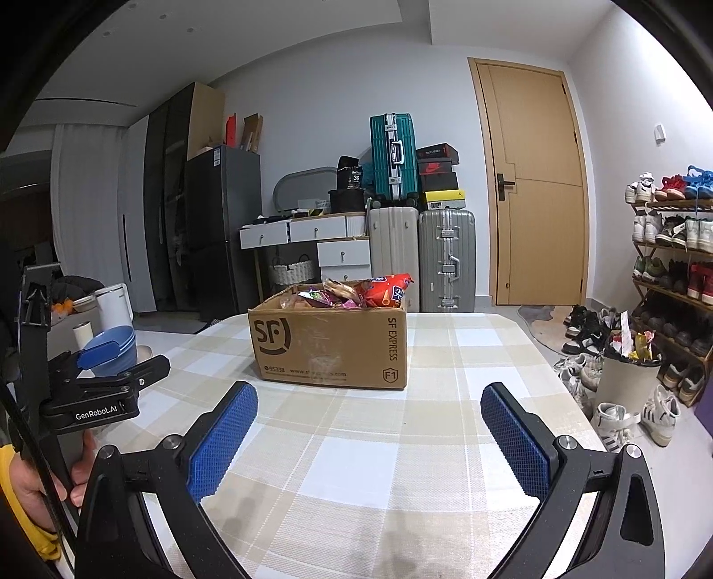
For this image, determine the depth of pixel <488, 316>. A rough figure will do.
about 22 inches
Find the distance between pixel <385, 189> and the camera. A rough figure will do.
about 64 inches
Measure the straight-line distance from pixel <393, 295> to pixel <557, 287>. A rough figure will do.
about 92 inches
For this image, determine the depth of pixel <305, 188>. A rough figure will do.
about 81 inches
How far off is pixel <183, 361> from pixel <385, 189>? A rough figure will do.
about 61 inches
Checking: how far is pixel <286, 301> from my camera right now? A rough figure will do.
about 15 inches
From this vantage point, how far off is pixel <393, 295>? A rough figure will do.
about 13 inches
